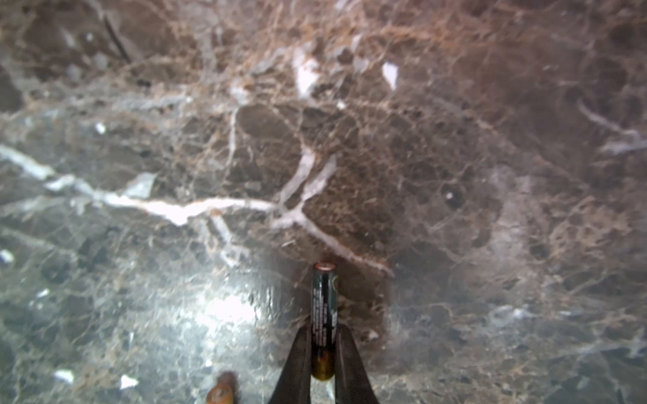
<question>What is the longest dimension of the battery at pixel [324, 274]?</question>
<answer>about 4.2 cm</answer>
